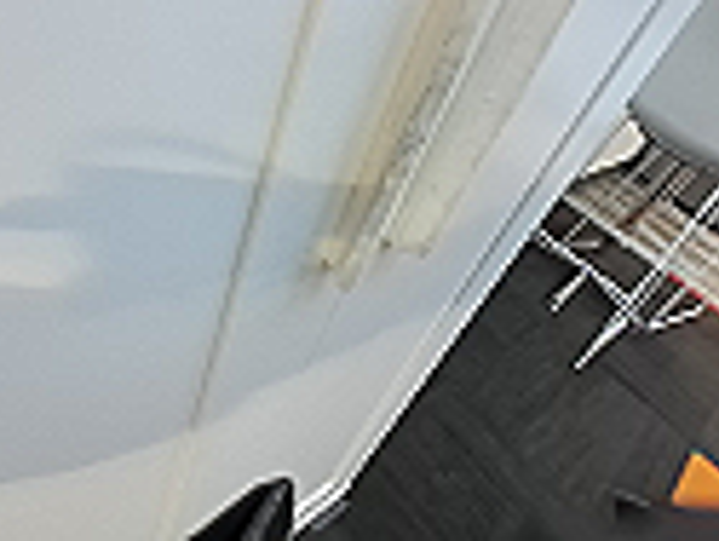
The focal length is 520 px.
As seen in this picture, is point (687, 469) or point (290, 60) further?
point (687, 469)

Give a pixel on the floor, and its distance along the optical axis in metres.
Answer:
[526,446], 1.415 metres

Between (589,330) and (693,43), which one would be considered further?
(589,330)

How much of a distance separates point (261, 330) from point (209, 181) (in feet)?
0.52

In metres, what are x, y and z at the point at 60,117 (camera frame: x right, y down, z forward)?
(-0.098, -0.050, 0.169)

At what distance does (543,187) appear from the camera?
599 mm

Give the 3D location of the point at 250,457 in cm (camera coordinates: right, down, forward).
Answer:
(-12.0, 20.5, 55.9)

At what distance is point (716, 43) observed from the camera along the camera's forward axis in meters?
1.35

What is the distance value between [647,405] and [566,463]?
0.49 metres

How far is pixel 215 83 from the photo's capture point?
7.94 inches

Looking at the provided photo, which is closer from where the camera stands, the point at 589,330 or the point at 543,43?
the point at 543,43

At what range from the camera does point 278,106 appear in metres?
0.23

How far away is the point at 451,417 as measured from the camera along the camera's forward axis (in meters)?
1.40

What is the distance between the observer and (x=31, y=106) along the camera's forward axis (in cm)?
16.0

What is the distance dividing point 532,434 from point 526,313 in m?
0.51

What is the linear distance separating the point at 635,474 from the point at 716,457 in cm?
38.8

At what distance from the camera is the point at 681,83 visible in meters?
1.40

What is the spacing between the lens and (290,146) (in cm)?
25.1
